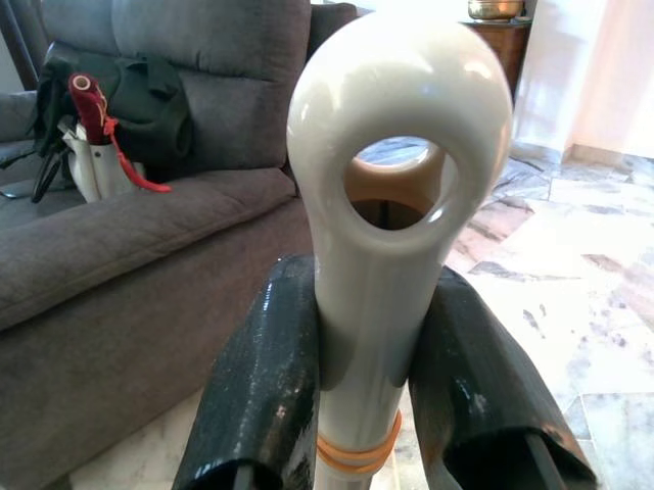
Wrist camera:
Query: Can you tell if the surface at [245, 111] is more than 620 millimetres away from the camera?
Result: yes
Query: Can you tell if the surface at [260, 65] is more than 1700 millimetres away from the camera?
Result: no
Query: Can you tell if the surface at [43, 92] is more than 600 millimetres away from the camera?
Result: yes
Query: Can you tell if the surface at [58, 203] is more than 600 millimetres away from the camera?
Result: yes
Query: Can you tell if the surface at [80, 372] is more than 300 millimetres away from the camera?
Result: yes
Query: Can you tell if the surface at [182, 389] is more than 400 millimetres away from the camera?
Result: yes
